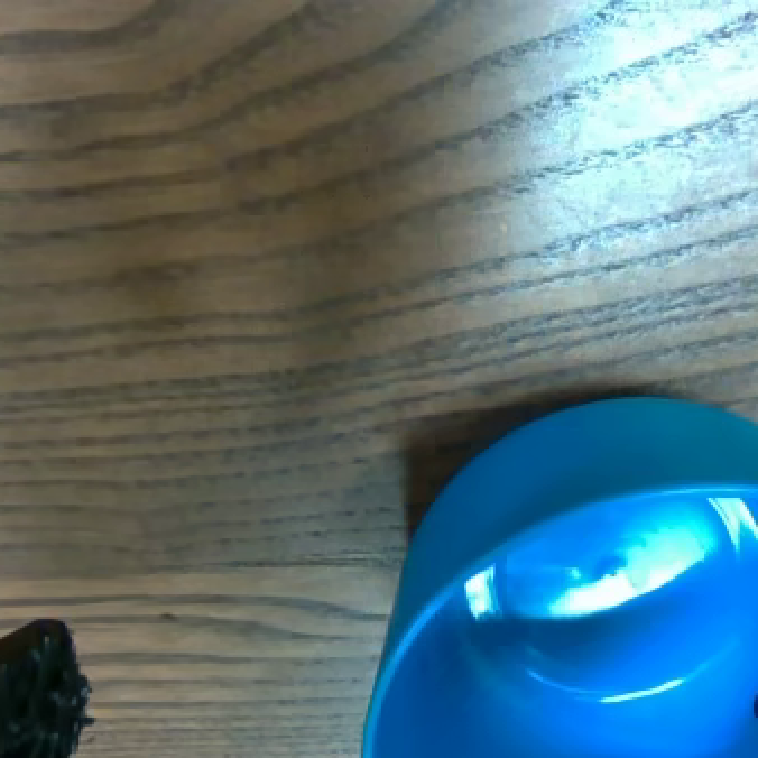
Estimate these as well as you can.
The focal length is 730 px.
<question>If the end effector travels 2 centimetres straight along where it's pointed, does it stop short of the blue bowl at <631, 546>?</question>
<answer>yes</answer>
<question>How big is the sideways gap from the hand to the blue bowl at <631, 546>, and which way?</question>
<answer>My estimate is 3.7 centimetres to the right.</answer>
